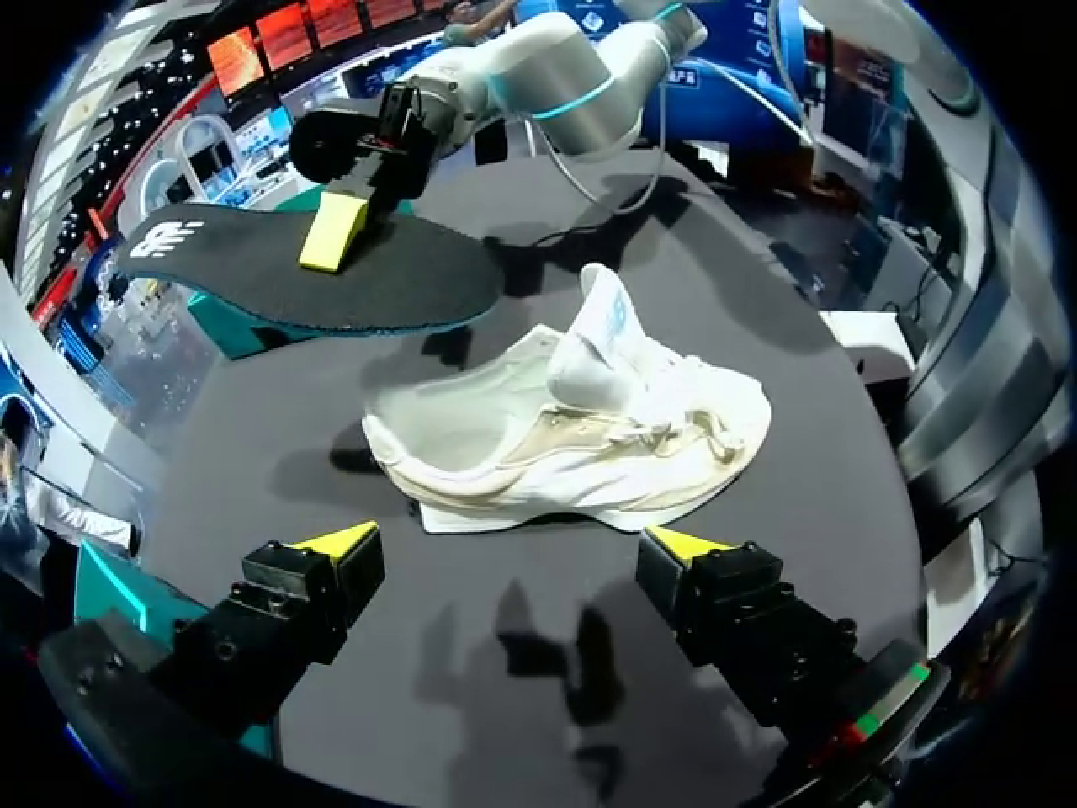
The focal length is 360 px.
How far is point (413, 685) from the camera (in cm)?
19.0
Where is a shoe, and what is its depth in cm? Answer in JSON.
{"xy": [618, 430], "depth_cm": 18.8}
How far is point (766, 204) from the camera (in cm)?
198.1
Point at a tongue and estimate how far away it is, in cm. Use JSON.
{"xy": [596, 361], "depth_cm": 15.3}
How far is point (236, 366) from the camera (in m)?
0.46
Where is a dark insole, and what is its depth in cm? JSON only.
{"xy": [424, 276], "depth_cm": 16.1}
